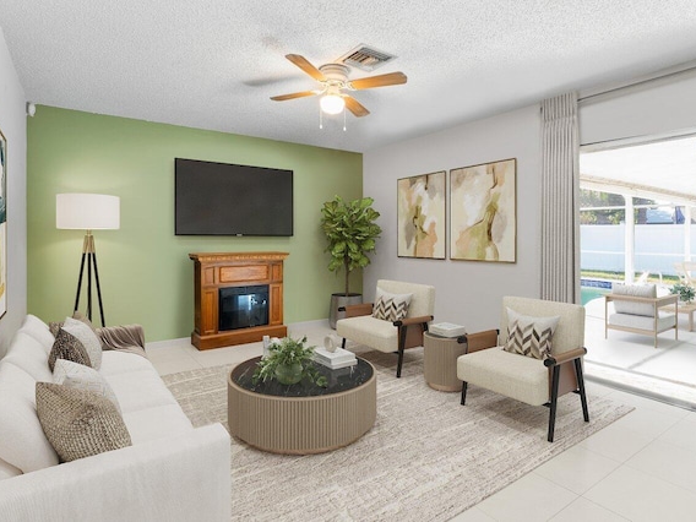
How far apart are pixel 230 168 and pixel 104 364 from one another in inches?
129

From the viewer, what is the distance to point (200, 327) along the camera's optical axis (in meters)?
5.17

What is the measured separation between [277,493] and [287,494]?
0.06 metres

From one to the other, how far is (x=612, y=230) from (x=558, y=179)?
704 millimetres

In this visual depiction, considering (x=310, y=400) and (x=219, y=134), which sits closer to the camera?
(x=310, y=400)

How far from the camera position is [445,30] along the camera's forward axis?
292 cm

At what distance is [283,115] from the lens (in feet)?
16.0

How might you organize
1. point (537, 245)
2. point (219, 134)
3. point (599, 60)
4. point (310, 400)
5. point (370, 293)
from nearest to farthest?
point (310, 400)
point (599, 60)
point (537, 245)
point (219, 134)
point (370, 293)

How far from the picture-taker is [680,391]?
374 cm

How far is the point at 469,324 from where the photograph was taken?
5.26 m

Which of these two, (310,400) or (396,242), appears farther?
(396,242)

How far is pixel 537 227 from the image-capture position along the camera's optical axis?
4530mm

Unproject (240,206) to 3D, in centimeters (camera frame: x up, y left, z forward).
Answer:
(75, 147, 572)

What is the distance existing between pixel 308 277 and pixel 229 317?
148 cm

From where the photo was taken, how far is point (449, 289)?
5537 mm

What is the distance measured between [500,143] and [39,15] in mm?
4345

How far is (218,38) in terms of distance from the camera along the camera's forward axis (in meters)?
3.00

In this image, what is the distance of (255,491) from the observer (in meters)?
2.29

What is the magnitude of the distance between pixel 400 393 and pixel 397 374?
42 centimetres

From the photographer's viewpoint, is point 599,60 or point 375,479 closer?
point 375,479

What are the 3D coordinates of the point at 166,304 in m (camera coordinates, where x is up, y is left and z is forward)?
(-0.55, 2.30, 5.24)

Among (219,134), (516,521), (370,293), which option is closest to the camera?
(516,521)

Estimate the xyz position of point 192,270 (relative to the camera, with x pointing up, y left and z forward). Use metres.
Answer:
(-0.12, 2.03, 5.44)
